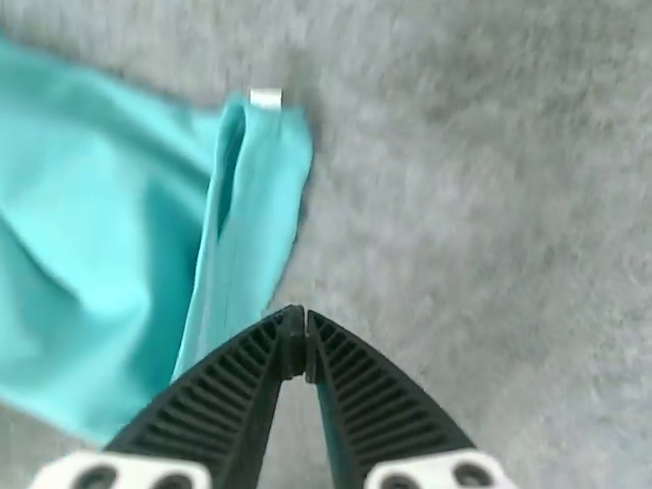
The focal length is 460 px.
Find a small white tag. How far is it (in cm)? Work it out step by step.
Location: (266, 99)
Edges: (250, 98), (281, 98)
Size in the image = 281 − 250 = 31 px
Real size ≈ 1.4 cm
Depth = focal length × real size / size in the image = 460 × 1.4 / 31 = 20.8 cm
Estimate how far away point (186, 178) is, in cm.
20.3
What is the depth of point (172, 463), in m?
0.074
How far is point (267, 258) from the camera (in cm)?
21.7
